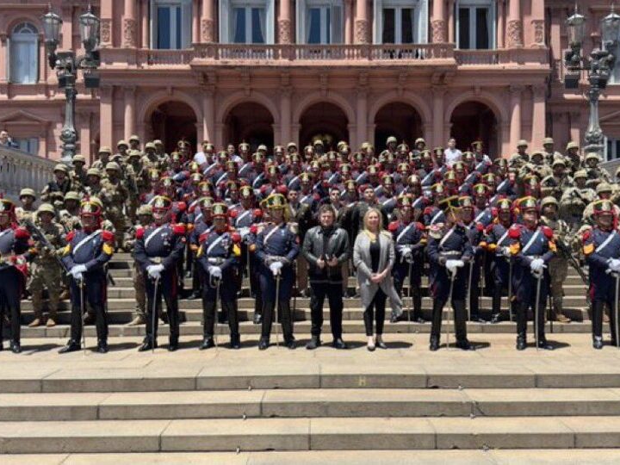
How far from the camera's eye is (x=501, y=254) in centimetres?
1051

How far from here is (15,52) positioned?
3278 centimetres

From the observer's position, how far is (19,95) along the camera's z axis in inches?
1288

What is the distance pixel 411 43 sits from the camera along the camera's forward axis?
94.0 feet

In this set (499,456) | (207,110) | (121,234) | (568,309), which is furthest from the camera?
(207,110)

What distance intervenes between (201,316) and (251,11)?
21333mm

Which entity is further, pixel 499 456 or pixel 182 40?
pixel 182 40

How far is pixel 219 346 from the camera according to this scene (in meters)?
9.81

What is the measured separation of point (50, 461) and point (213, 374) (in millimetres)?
2019

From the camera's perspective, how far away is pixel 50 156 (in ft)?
107

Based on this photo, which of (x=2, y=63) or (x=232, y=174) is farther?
(x=2, y=63)

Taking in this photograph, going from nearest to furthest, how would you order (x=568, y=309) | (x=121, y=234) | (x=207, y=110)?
(x=568, y=309) < (x=121, y=234) < (x=207, y=110)

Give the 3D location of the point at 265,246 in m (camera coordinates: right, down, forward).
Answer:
(-0.65, 0.21, 9.73)

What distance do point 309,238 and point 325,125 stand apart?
78.6 ft

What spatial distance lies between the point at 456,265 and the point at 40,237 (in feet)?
21.4

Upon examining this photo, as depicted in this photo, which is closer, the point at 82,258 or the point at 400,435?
the point at 400,435

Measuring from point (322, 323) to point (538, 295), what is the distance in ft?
10.8

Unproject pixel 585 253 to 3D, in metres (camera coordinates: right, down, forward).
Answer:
(4.04, 0.31, 9.53)

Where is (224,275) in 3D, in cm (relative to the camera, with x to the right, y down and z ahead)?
(-125, 62, 964)

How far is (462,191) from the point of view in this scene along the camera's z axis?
44.1 ft

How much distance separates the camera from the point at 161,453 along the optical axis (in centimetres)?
656

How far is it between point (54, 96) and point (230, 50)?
10.4m

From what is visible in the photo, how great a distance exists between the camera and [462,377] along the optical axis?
7.64 metres
